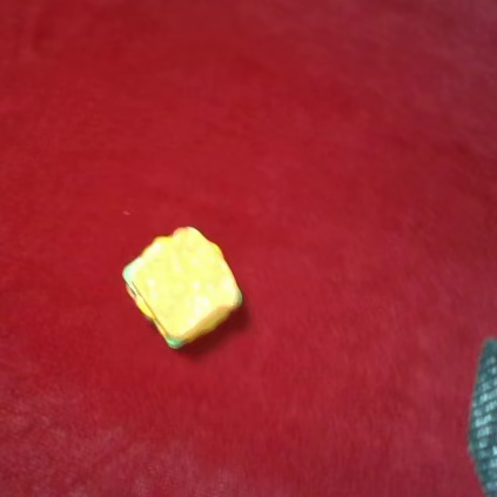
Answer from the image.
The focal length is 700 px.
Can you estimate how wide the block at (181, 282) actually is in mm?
Around 56 mm across.
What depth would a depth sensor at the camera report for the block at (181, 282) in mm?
Somewhere near 399 mm.
